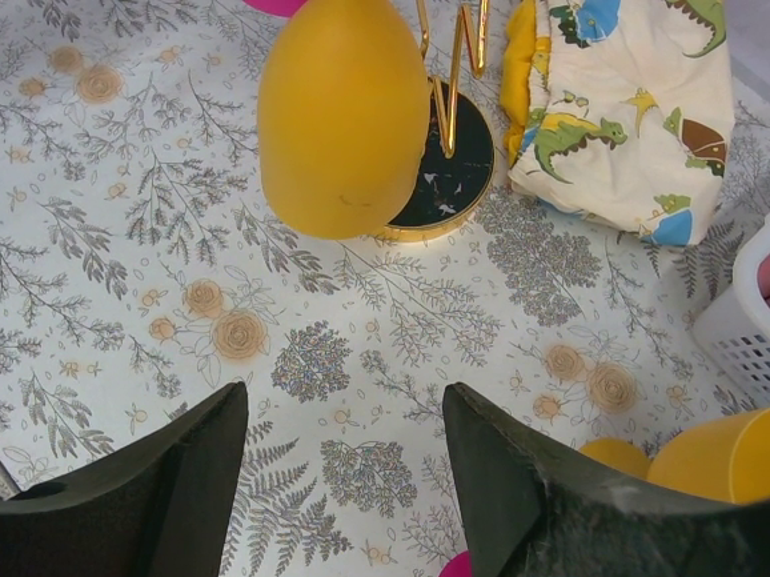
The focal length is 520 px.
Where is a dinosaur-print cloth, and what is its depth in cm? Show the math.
Pixel: (629, 125)
Edges: (529, 104), (733, 126)
Apparent size = sqrt((733 - 529)**2 + (126 - 104)**2) = 205 px
Physical size ~ 17.5 cm
Distance from the camera = focal length * physical size / apparent size = 520 * 17.5 / 205 = 44.4 cm
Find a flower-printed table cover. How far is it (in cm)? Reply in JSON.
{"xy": [111, 272], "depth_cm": 40.0}
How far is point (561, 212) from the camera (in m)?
0.440
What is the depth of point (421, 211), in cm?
40.9
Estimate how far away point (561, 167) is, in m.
0.388
